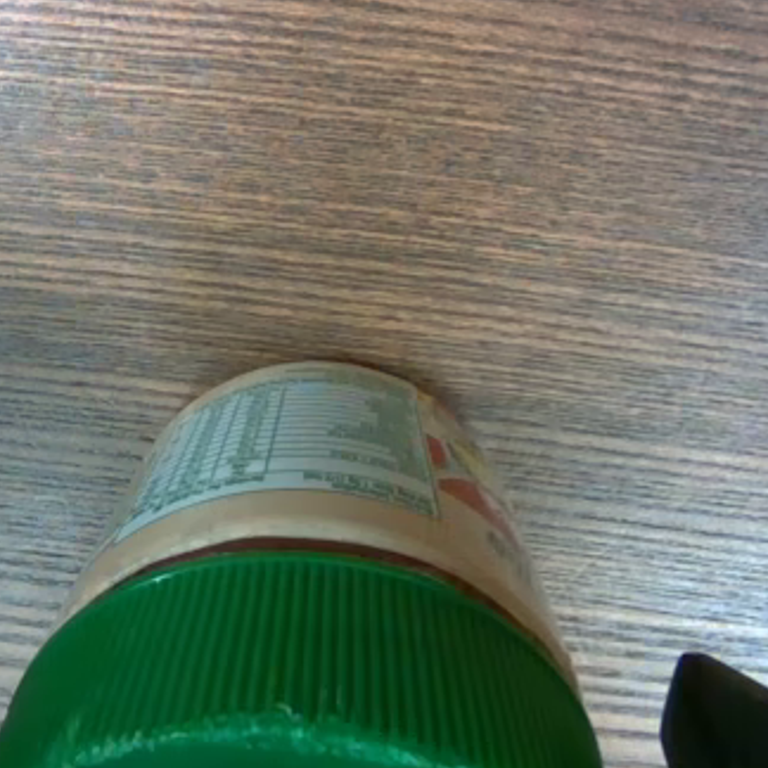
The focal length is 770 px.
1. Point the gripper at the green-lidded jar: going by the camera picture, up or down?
Up.
